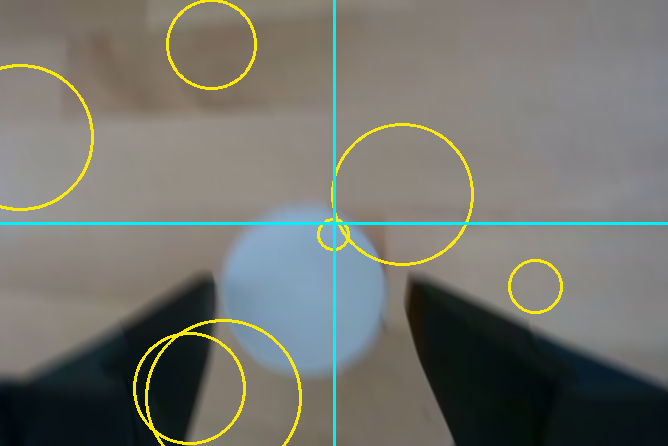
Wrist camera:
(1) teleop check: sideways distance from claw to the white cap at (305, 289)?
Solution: left by 0.003 metres
